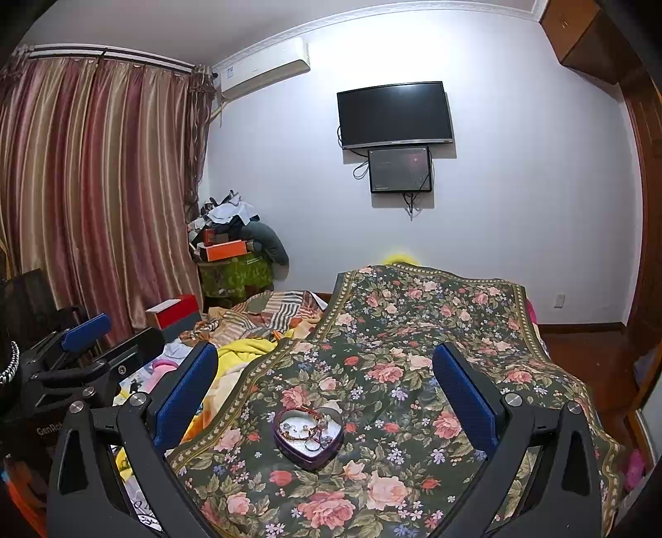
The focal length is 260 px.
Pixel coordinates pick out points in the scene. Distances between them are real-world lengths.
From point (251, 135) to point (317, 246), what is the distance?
3.675 ft

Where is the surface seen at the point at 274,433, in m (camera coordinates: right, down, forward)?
(-0.068, 0.223, 0.303)

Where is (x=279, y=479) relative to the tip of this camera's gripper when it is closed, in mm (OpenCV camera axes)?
(-57, 229, 120)

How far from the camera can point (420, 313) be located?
77.0 cm

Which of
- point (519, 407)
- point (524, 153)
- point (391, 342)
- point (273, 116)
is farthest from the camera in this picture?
point (273, 116)

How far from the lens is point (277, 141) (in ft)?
5.91

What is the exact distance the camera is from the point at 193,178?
196.6 centimetres

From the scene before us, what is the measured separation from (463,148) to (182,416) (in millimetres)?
1756

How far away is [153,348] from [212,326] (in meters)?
0.98

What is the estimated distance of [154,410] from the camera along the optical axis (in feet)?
0.21

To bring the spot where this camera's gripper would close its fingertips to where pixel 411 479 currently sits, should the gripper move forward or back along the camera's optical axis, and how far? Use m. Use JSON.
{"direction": "forward", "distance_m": 0.105}

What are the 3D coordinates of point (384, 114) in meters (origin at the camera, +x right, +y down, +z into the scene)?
(0.398, -1.026, 1.375)

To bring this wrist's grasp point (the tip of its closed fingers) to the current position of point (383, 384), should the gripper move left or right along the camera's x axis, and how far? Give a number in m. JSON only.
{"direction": "right", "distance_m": 0.102}

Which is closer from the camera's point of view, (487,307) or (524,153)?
(487,307)

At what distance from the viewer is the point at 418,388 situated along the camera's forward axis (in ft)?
1.26

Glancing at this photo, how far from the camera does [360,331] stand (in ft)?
2.45

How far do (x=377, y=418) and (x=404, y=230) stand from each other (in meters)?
1.44

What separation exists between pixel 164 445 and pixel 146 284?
193.0 cm

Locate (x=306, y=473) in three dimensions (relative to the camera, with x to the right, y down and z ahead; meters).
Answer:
(-0.022, 0.262, 0.261)

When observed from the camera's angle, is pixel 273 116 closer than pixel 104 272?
No

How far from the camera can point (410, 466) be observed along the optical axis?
0.841ft

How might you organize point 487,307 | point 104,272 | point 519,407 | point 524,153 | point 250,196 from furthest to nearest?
point 250,196 → point 104,272 → point 524,153 → point 487,307 → point 519,407

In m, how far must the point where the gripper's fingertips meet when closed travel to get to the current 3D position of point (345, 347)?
0.43

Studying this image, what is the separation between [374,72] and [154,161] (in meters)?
1.77

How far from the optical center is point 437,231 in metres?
1.52

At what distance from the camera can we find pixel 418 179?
1415 mm
